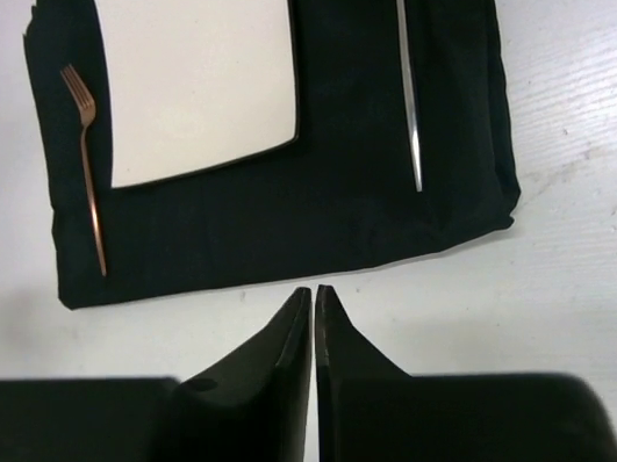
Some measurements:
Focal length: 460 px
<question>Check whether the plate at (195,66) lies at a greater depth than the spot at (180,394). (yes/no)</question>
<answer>yes</answer>
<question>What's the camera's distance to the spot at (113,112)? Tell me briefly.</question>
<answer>Close to 439mm.</answer>
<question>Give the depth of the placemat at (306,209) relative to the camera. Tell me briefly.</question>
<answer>About 335mm from the camera.</answer>
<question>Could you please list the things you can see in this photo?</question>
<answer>I can see a copper-coloured fork, a white plate-like object, a slim silvery utensil, a dark cloth, a pale surface and the dark jaws of a gripper.</answer>
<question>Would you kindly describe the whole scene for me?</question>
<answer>A dark cloth is spread on a pale surface, with a flat white item resting on it between a copper-coloured fork on the left and a slim silvery utensil on the right. The dark jaws of a gripper reach in from the bottom of the view.</answer>
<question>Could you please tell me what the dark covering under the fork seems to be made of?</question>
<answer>It seems to be made of fabric.</answer>
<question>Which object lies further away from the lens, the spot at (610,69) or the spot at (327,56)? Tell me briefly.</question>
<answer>The spot at (327,56), it's more distant.</answer>
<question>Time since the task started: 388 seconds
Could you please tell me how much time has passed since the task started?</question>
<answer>388 seconds</answer>
